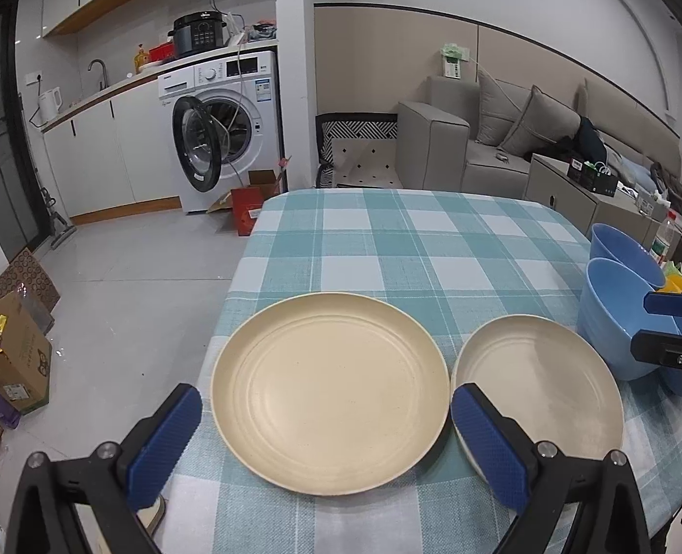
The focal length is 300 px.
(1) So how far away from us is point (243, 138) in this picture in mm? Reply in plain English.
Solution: The depth is 1324 millimetres.
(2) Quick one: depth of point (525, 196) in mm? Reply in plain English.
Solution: 1053 millimetres, roughly.
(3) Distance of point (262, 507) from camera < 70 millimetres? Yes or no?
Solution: No.
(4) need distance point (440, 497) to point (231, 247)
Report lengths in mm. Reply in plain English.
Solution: Roughly 1278 millimetres.
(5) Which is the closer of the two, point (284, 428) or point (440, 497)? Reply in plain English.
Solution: Point (440, 497).
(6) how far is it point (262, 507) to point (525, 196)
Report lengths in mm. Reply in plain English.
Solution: 1321 millimetres or so.
